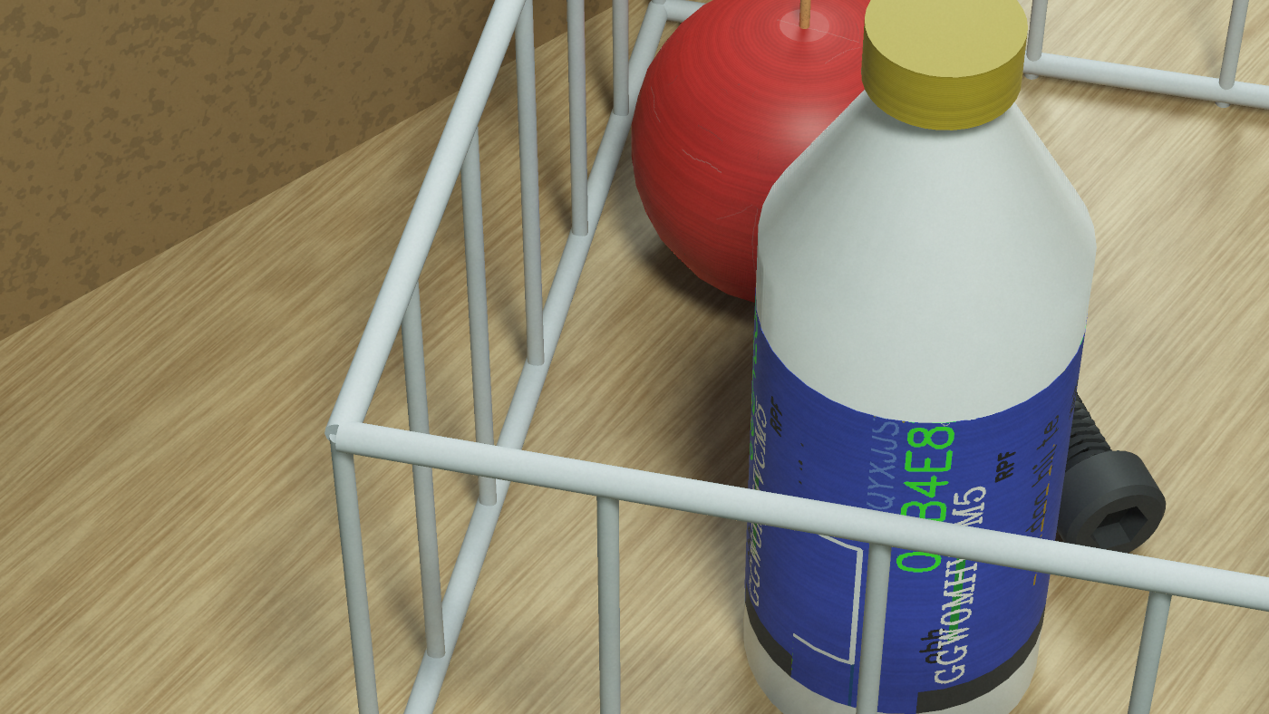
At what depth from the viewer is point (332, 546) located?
0.74 m

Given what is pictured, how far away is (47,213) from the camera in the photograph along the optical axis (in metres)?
0.77

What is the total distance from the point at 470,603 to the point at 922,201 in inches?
7.09

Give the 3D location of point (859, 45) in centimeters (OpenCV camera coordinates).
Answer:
(5.3, -7.3, 74.9)

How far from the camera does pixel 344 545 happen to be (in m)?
0.61

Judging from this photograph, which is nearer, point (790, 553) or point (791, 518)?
point (791, 518)

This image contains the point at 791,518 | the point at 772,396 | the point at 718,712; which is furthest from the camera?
the point at 718,712

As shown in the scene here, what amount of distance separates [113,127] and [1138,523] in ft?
0.85

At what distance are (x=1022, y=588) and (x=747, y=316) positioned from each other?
5.57 inches

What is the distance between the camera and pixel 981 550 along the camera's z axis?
0.57 m

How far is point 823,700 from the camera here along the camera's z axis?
2.274 feet

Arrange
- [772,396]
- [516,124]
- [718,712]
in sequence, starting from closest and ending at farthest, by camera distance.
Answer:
[772,396]
[718,712]
[516,124]

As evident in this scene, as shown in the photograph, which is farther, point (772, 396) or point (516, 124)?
point (516, 124)

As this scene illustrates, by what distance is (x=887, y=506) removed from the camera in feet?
2.10

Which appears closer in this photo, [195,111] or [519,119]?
[519,119]

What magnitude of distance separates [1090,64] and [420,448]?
1.039 feet

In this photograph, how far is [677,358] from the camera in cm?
78.1

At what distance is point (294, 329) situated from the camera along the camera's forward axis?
2.586 feet

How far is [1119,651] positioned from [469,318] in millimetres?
164

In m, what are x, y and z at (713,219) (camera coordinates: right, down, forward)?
(0.019, -0.032, 0.750)

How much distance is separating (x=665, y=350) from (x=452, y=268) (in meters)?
0.06

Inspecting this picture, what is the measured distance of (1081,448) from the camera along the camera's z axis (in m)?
0.74

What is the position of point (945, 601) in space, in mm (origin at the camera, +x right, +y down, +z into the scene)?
(64, 50, 662)
